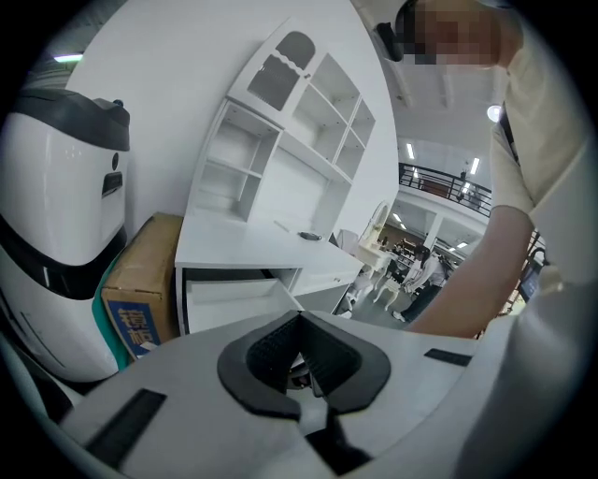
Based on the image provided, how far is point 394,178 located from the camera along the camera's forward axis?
211.8cm

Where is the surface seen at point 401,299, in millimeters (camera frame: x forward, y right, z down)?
(2577, 2277, 1330)

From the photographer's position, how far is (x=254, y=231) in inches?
25.40

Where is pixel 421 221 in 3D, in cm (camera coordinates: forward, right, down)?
(443.8, 480.8, -72.6)

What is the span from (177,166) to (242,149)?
0.377 meters

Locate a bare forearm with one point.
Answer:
(486, 271)

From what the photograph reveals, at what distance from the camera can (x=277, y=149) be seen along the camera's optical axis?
836 mm

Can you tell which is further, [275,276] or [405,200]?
[405,200]

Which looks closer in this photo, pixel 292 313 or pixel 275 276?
pixel 292 313

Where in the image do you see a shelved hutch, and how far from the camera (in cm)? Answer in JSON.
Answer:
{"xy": [279, 177], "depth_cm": 94.2}

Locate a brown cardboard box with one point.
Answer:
(141,271)

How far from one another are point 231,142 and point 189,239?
0.635 m

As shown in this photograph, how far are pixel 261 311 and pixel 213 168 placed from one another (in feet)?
2.521

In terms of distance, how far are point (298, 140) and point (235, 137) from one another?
364 millimetres

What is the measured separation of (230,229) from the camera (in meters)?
0.545

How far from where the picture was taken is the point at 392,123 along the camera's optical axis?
57.78 inches

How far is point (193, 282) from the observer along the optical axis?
0.362 metres

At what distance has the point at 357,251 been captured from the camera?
1992 mm

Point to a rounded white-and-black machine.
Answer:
(57, 214)

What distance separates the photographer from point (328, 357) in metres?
0.066

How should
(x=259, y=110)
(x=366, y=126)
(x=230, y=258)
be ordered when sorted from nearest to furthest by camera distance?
(x=230, y=258) < (x=259, y=110) < (x=366, y=126)
